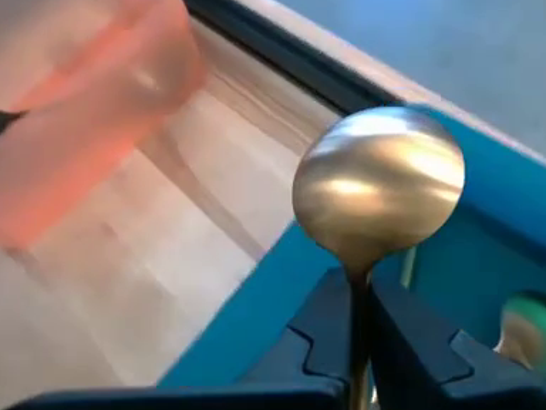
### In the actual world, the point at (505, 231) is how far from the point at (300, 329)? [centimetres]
Around 16.8 cm

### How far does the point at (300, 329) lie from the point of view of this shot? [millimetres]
Around 74 mm

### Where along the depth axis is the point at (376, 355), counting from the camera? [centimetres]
Around 8.6 cm

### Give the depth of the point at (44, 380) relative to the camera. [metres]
Around 0.248 m

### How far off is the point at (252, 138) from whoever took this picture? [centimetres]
Around 28.0 cm

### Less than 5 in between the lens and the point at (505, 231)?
No

